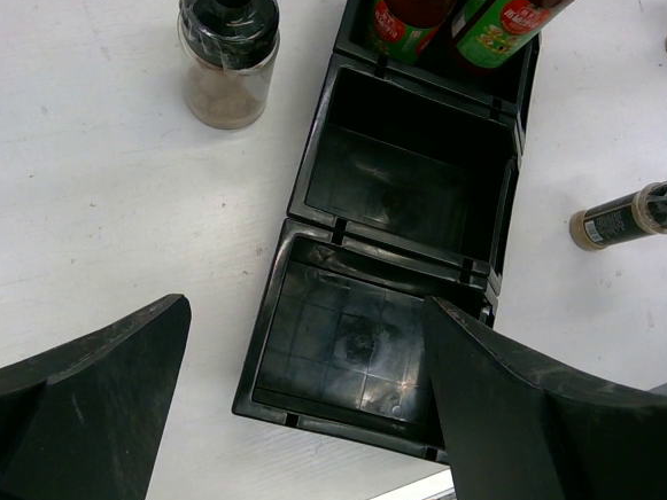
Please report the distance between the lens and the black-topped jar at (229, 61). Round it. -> 27 cm
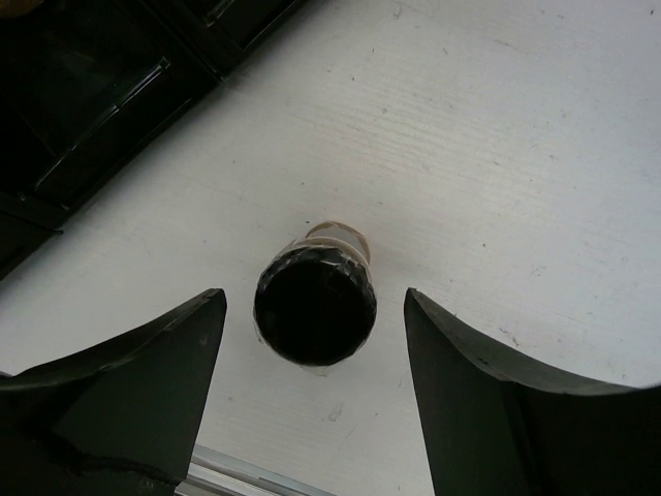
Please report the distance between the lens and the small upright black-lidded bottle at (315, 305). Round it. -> 13 cm
